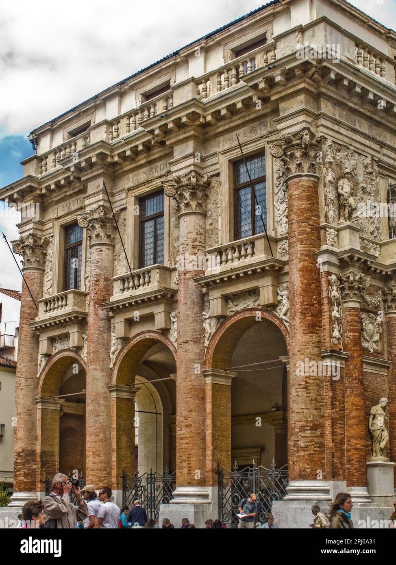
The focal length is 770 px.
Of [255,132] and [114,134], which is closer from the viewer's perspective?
[255,132]

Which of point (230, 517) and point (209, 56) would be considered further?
point (209, 56)

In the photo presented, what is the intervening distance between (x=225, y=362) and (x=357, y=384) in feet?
14.6

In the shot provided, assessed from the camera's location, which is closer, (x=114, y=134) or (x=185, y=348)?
(x=185, y=348)

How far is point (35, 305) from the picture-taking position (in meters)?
29.5

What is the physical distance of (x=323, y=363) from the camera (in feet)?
65.3

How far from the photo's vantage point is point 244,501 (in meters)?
19.3

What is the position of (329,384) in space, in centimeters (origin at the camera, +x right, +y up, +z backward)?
(336, -260, -1973)

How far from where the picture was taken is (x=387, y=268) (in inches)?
878

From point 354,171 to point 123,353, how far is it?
943 cm

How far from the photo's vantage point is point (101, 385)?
2559cm

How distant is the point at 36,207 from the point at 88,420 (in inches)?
366

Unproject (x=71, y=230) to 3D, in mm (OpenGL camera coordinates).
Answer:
(-4830, 1983, -29547)

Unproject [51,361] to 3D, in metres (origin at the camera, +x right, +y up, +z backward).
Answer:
(-5.38, -2.92, -28.36)

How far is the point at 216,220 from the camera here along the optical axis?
23688mm

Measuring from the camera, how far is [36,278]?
97.9 ft

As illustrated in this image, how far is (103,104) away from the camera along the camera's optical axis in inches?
1140

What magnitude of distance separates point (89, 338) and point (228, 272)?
254 inches

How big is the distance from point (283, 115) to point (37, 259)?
12.5 metres

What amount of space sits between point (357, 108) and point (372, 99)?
493mm

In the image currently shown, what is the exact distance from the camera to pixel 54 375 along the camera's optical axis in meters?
28.7
